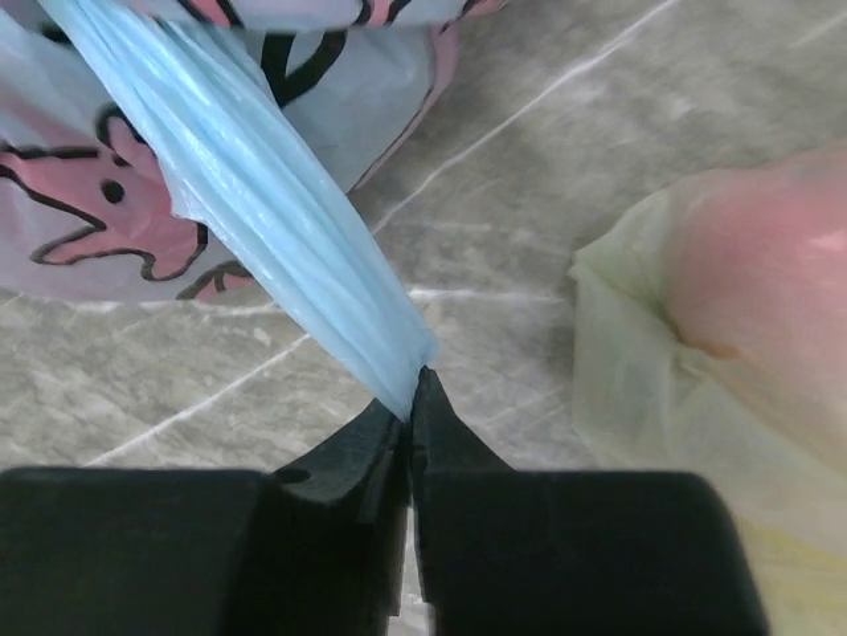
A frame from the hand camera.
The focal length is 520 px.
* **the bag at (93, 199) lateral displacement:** Left by 63 mm.
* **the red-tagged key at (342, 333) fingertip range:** Not found.
